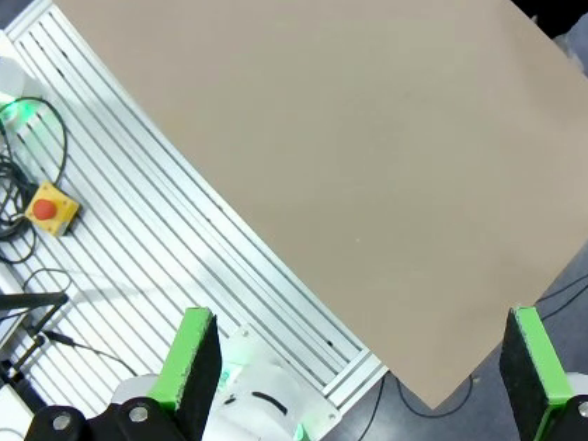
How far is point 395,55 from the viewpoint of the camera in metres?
0.782

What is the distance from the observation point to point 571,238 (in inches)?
29.45

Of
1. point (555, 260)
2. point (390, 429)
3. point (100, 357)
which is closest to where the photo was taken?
point (555, 260)

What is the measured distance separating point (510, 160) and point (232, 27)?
504 mm

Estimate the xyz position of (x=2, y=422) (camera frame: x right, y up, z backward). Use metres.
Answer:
(-0.578, -0.399, -0.833)

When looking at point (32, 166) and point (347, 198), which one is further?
point (32, 166)

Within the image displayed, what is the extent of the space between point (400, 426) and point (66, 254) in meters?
1.223

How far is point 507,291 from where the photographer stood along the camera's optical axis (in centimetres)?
74.4

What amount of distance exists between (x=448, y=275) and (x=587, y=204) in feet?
0.905

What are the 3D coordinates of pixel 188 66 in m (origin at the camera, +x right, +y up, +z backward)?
(-0.174, 0.246, -0.790)

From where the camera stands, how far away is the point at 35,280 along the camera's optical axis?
911 millimetres

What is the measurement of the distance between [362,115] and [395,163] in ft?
0.296

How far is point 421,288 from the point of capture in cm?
75.0

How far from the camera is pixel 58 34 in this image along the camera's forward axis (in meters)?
0.952

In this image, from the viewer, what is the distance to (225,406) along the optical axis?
26.33 inches

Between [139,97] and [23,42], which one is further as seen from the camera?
[23,42]

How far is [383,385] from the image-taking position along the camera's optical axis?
1.620 m

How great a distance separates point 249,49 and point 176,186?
28.4 centimetres

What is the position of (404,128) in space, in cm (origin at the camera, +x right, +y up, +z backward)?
(17.2, 14.3, -77.1)

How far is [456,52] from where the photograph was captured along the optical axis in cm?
78.0

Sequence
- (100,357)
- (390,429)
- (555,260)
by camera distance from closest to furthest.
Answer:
(555,260) → (100,357) → (390,429)

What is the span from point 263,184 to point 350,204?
0.135 m

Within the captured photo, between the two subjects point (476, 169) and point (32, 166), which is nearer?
point (476, 169)
